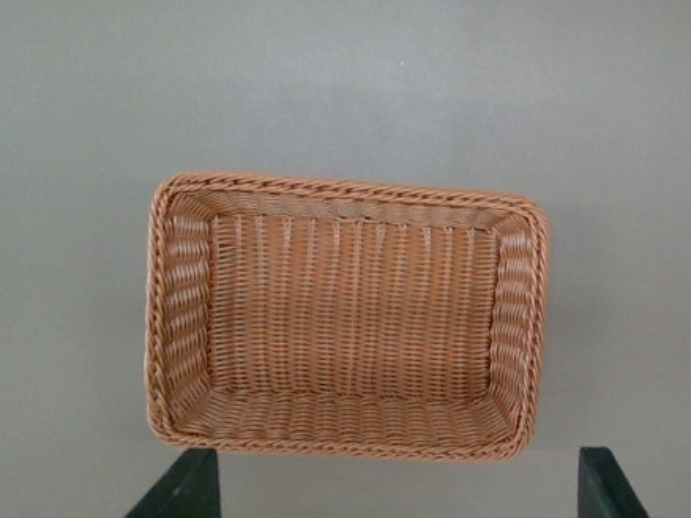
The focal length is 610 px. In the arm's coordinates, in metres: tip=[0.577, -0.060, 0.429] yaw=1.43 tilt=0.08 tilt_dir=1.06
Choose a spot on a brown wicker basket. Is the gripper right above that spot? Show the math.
Brown wicker basket: pixel (347, 188)
Where the gripper would land: (396, 243)
Gap right in the picture ≈ -0.040 m
Gap up in the picture ≈ 0.056 m
Picture right, in the arm's axes = (cos(yaw), sin(yaw)) = (cos(1.43), sin(1.43)) = (0.140, 0.990)
Picture up, in the arm's axes = (-sin(yaw), cos(yaw)) = (-0.990, 0.140)
Move = gap right × picture right + gap up × picture up = -0.040 × (0.140, 0.990) + 0.056 × (-0.990, 0.140) = (-0.061, -0.032) m
New position = tip + move = (0.577, -0.060) + (-0.061, -0.032) = (0.516, -0.092) m
Distance to move = √((-0.061)² + (-0.032)²) = 0.069 m
Lined up (within 0.02 m)? 0.069 ≥ 0.02, so no
